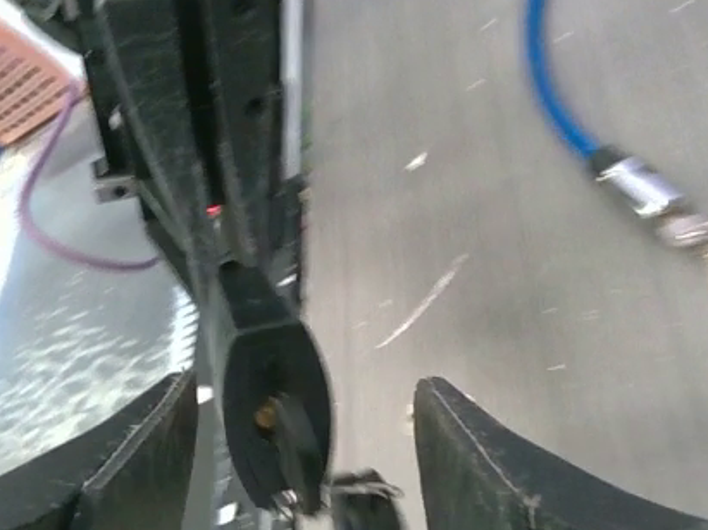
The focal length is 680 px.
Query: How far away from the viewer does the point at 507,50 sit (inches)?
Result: 19.7
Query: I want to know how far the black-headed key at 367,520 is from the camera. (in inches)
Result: 6.7
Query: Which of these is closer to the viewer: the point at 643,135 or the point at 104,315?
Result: point at 643,135
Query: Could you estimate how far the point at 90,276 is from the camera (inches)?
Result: 27.2
